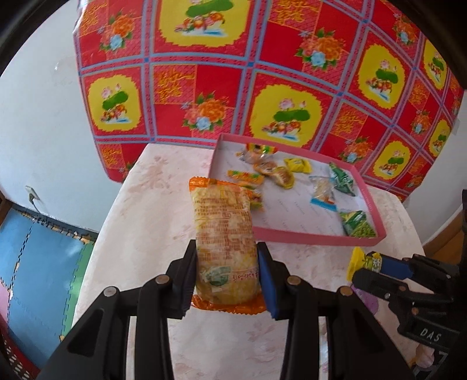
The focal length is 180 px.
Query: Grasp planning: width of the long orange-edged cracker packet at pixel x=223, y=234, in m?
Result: 0.037 metres
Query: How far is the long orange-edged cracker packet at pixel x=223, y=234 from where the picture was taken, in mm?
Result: 111 millimetres
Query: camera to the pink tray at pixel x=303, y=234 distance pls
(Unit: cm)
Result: 17.8 centimetres
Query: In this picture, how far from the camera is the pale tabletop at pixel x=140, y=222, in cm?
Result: 19.0 centimetres
